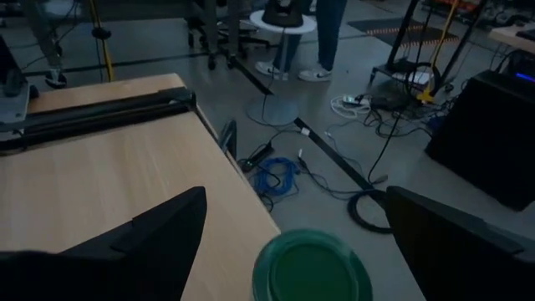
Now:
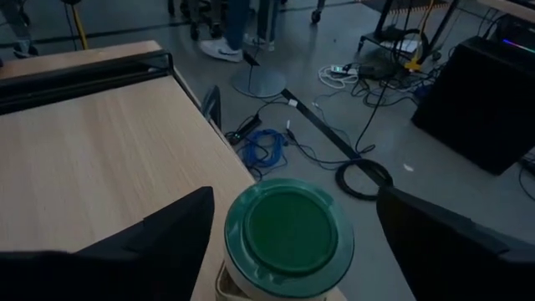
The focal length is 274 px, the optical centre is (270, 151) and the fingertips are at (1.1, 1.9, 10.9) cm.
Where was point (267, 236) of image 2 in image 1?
[291, 287]
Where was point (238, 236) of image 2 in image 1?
[263, 285]
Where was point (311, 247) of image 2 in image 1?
[332, 300]
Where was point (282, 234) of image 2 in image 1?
[305, 285]
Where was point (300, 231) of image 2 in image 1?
[321, 282]
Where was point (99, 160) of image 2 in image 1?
[124, 194]
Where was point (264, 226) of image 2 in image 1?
[287, 276]
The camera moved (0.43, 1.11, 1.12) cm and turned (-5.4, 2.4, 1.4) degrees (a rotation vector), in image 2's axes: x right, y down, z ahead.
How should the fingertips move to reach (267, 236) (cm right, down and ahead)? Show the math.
Same point in image 1: (291, 287)
Lens distortion: small
Corrected for the turn = (291, 287) rotated by (5.4, -2.4, -1.4) degrees = (282, 255)
Parallax in y = 255 - 236 = 19 px
Pixels from centre = 255 - 151 = 104 px
Depth = (focal length * move down - pixels from centre * move ahead) / parallax = (274 * 1.11 - 104 * 1.12) / 19 = (304.14 - 116.48) / 19 = 187.66 / 19 = 9.9 cm
Right of the camera = (x - centre x) * depth / focal length = (267 - 270) * 9.9 / 274 = -0.1 cm
Down from the camera = (y - centre y) * depth / focal length = (236 - 151) * 9.9 / 274 = 3.1 cm
Offset = (right, down, depth) - fingertips = (-0.1, 3.1, 9.9) - (1.1, 1.9, 10.9) = (-1.2, 1.2, -1.0) cm
Between the fingers? yes
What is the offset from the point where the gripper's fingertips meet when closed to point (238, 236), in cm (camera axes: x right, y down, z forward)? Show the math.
Same point in image 1: (263, 285)
Lens distortion: small
Corrected for the turn = (263, 285) rotated by (5.4, -2.4, -1.4) degrees = (255, 255)
Parallax in y = 255 - 236 = 19 px
Pixels from centre = 255 - 151 = 104 px
Depth = (focal length * move down - pixels from centre * move ahead) / parallax = (274 * 1.11 - 104 * 1.12) / 19 = (304.14 - 116.48) / 19 = 187.66 / 19 = 9.9 cm
Right of the camera = (x - centre x) * depth / focal length = (238 - 270) * 9.9 / 274 = -1.2 cm
Down from the camera = (y - centre y) * depth / focal length = (236 - 151) * 9.9 / 274 = 3.1 cm
Offset = (right, down, depth) - fingertips = (-1.2, 3.1, 9.9) - (1.1, 1.9, 10.9) = (-2.3, 1.2, -1.0) cm
Between the fingers? maybe
